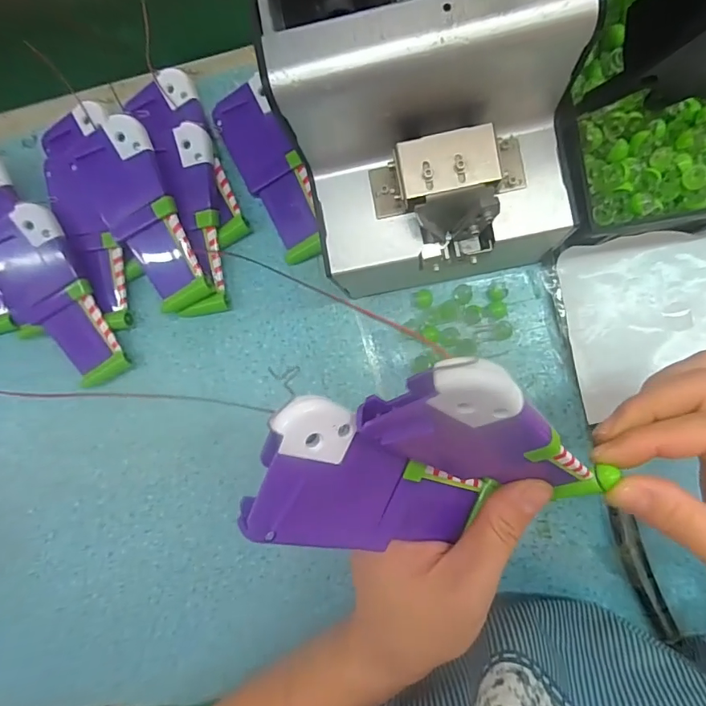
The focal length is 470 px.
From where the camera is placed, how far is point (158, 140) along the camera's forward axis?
0.313m

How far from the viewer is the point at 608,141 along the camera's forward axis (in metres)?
0.247

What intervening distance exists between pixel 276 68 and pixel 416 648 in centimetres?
23.9

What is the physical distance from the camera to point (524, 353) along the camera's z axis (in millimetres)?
299

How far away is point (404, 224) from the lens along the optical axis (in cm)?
23.3

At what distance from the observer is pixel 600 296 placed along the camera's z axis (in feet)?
0.941

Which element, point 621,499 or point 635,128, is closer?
point 621,499

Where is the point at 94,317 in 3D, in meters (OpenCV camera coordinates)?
(-0.173, -0.024, 0.326)

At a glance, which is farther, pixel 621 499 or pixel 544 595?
pixel 544 595

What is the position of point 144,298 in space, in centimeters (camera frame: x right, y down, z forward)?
(-14.2, -3.7, 33.0)

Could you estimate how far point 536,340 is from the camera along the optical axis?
11.71 inches

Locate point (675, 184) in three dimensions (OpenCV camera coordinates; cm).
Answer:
(17.2, -9.0, 24.2)

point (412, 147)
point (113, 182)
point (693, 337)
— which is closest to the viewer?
point (412, 147)

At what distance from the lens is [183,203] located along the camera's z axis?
1.041ft

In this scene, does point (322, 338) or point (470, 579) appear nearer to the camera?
point (470, 579)

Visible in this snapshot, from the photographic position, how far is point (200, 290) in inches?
12.68

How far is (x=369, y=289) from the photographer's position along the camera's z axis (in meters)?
0.313

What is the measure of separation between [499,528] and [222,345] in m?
0.215

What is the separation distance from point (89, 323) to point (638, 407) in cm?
33.1

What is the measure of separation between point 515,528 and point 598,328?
153 mm

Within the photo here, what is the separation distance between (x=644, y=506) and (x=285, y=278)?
24.1 cm

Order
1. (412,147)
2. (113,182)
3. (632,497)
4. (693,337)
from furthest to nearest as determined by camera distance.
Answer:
(113,182)
(693,337)
(412,147)
(632,497)

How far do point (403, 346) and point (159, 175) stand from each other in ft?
0.634
